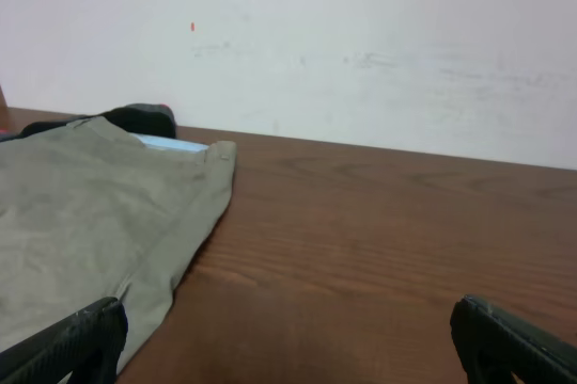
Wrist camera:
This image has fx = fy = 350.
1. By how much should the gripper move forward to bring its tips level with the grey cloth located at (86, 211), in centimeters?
approximately 20.8 cm
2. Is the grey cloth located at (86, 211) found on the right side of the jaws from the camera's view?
no
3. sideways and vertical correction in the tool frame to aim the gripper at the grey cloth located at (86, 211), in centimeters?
left: 19.1 cm, then down: 8.5 cm
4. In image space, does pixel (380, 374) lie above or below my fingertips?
below
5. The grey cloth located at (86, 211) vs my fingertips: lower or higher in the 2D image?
higher
